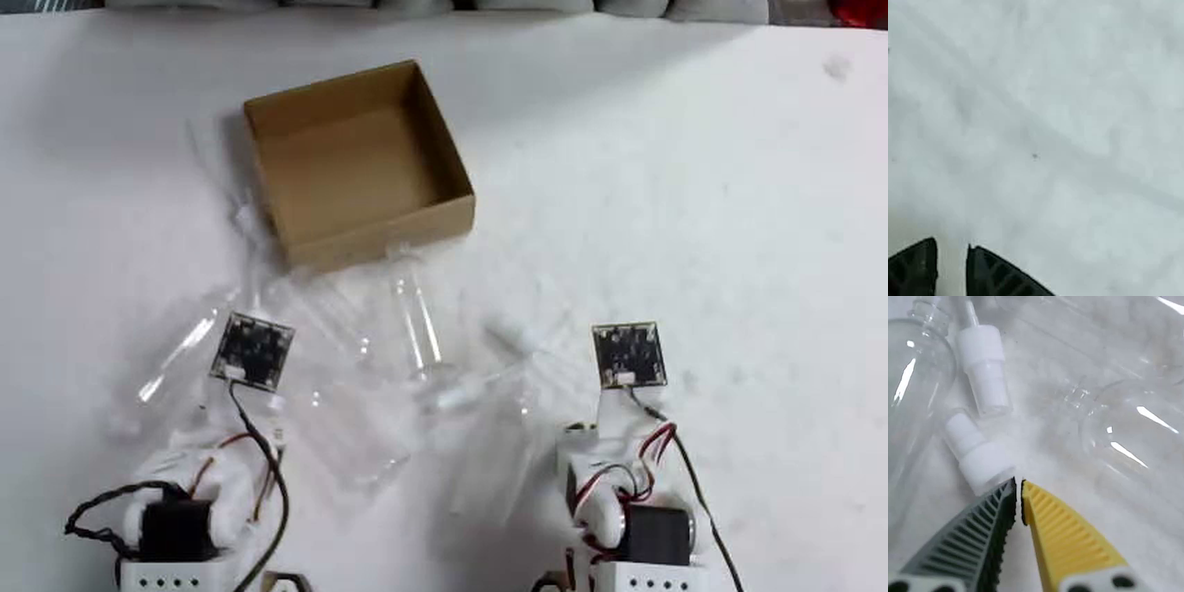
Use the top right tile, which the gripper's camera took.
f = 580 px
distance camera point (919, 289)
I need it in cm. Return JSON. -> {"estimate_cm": 11.7}
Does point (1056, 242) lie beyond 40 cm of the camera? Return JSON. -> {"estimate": false}
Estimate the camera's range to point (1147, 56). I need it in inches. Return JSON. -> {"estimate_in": 5.9}
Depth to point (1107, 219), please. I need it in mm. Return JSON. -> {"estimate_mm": 146}
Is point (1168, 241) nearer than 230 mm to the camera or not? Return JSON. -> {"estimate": true}
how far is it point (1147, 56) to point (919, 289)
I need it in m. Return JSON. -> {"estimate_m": 0.081}
